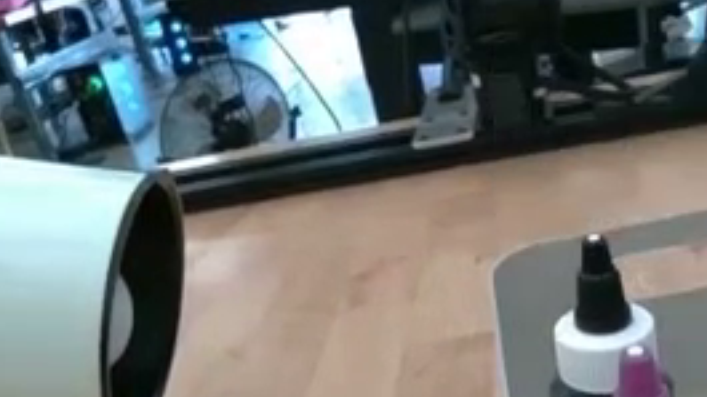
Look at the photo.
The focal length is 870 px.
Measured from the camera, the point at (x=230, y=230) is 0.705m away.
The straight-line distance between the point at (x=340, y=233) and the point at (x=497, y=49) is 0.203m.
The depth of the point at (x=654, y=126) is 0.681m.
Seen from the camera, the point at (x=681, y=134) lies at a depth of 0.660m.
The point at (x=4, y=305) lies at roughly 0.301m from the camera.
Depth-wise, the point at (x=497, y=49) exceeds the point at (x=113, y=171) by 0.355m.
